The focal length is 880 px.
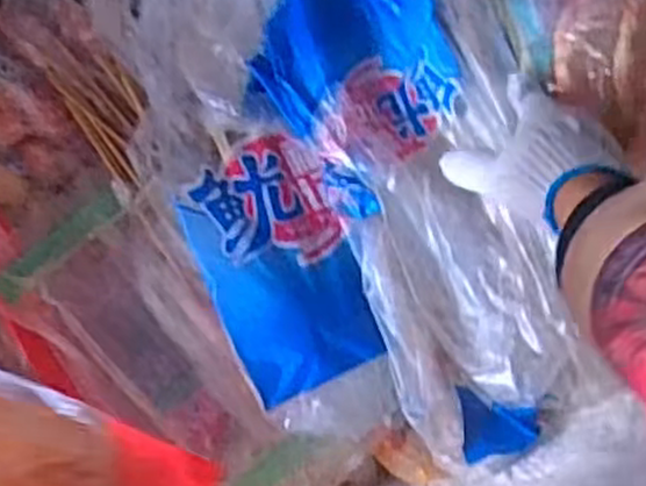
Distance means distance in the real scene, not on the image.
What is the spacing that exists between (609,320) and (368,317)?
24.3cm

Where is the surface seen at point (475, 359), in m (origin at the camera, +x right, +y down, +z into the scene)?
(0.107, 0.082, 0.605)

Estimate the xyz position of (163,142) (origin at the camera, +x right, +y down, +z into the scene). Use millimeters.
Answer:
(-109, -68, 618)

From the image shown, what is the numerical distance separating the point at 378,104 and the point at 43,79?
23.4 cm

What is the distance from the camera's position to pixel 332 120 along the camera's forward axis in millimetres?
615

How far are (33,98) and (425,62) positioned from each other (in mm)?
276

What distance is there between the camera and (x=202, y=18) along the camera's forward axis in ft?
2.10

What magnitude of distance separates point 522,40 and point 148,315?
332 mm

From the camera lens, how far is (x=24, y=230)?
1.995 feet

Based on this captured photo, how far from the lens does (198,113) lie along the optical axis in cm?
62.3

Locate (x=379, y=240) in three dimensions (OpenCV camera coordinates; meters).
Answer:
(0.040, -0.001, 0.610)

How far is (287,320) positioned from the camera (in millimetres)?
594

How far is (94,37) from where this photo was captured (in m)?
0.66

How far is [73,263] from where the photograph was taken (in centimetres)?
62.0

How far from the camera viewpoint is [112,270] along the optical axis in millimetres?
630

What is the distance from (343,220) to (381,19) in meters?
0.15

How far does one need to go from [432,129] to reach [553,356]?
18.4 cm

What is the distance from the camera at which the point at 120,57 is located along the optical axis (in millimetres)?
640
